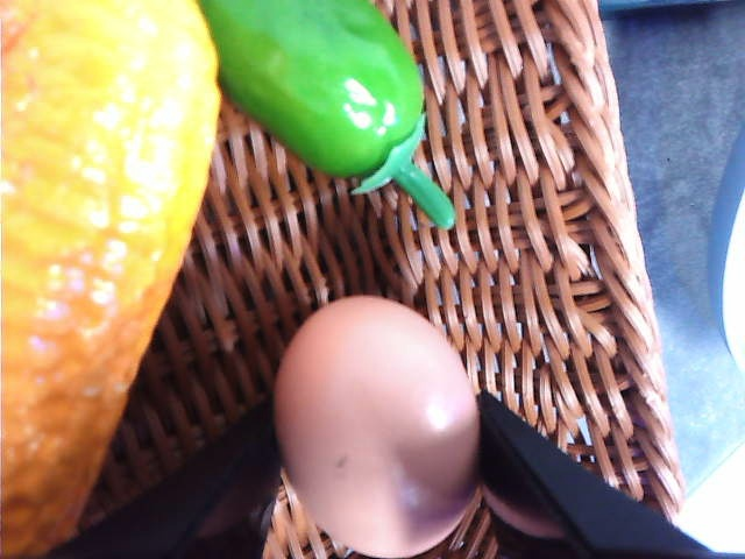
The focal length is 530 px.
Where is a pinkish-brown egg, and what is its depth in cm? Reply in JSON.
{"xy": [380, 425], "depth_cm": 8.8}
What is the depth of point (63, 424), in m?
0.078
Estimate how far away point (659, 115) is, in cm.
22.2
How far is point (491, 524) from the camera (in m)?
0.093
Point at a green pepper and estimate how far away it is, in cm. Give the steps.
Location: (319, 75)
Edge pixels: (267, 128), (423, 90)
Size in the image = sqrt((423 - 267)^2 + (128 - 90)^2) = 161 px
Physical size: about 3.1 cm
Distance from the camera = focal length * physical size / size in the image = 530 * 3.1 / 161 = 10.2 cm
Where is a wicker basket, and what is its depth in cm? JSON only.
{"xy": [534, 257], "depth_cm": 12.2}
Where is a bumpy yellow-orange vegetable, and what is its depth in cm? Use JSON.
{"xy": [94, 233], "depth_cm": 7.4}
